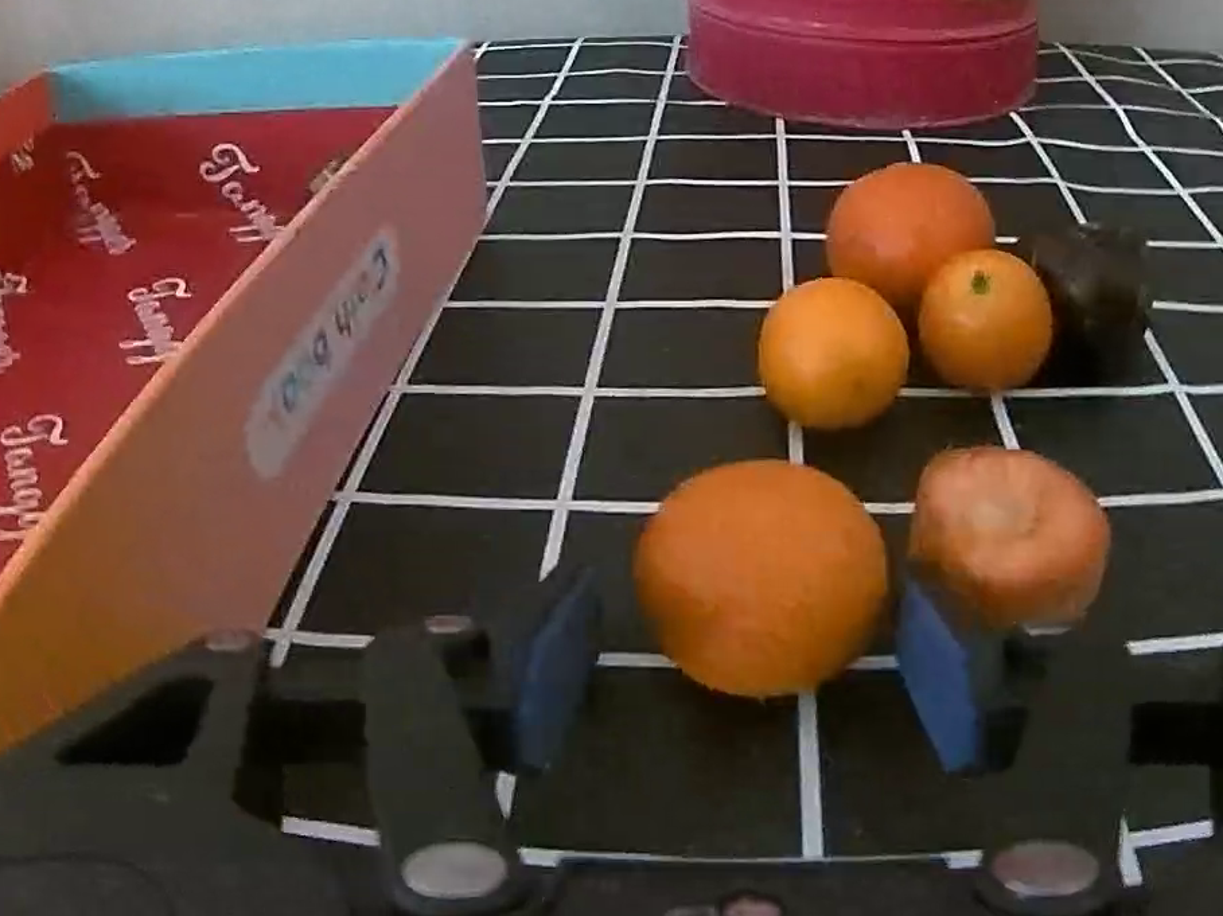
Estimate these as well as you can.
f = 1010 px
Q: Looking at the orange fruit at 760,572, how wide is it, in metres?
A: 0.037 metres
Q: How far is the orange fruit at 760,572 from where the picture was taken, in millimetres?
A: 141 millimetres
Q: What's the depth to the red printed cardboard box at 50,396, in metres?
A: 0.214 metres
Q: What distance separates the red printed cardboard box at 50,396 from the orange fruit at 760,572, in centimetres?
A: 19.9 centimetres
